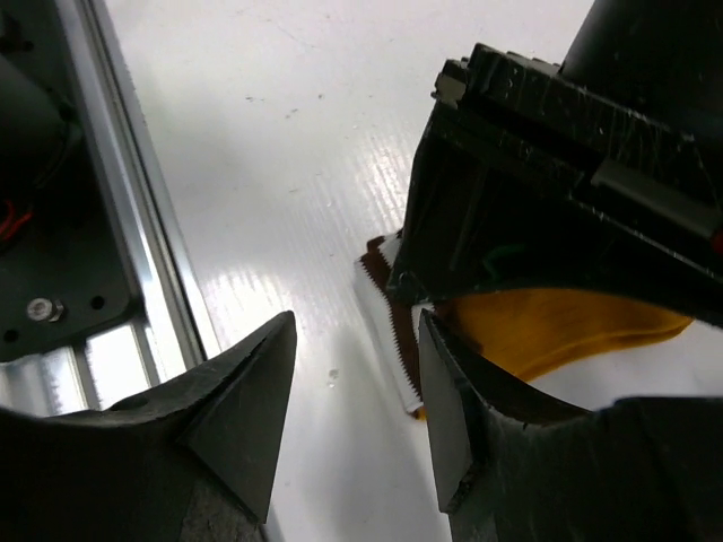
What is the distance between the camera and point 217,376?
Close to 3.6 inches.
Please tell me the depth of point 324,206 as seen from the camera.
8.6 inches or so.
What is the Euclidean distance between point 233,145 and point 226,117?
It comes to 0.6 inches.
If I'm looking through this camera, how far away is point 262,186?
It's about 8.7 inches away.
